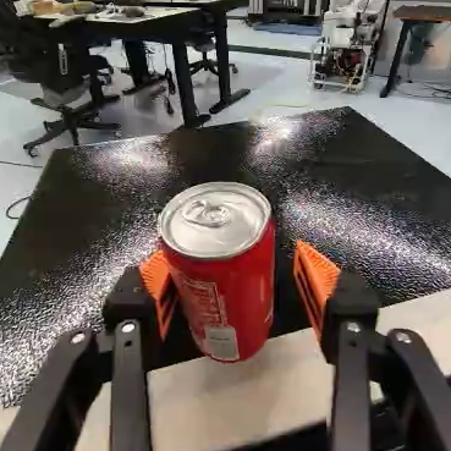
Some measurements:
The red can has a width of 5 cm.
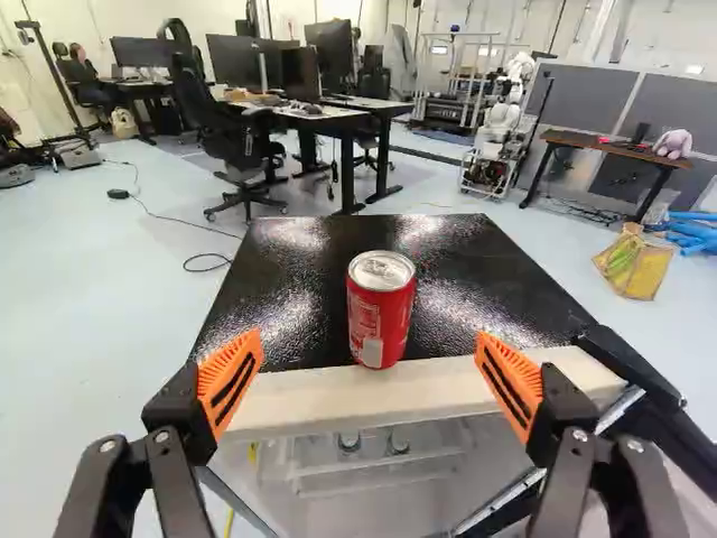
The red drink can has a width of 5 cm.
